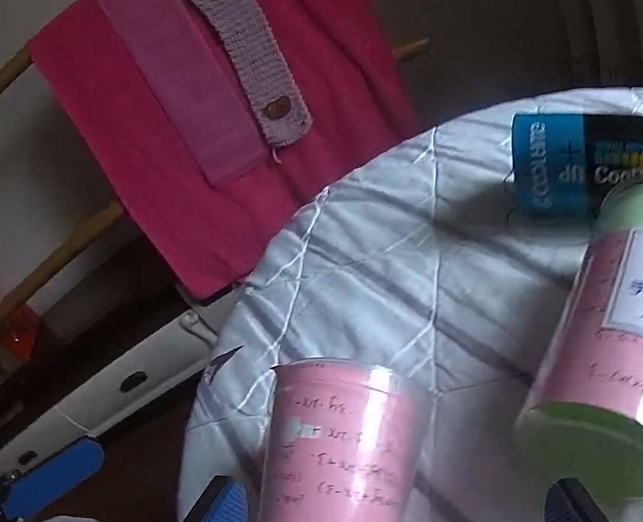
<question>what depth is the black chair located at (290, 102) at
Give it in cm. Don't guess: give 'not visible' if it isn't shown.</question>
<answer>not visible</answer>
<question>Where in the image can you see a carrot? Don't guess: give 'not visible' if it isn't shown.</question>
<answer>not visible</answer>
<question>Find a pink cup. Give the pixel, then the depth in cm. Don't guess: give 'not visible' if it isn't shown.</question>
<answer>(339, 455), 15.4cm</answer>
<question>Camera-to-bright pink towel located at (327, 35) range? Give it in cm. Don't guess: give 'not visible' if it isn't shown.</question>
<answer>Seen from the camera, the bright pink towel located at (327, 35) lies at a depth of 92.3cm.</answer>
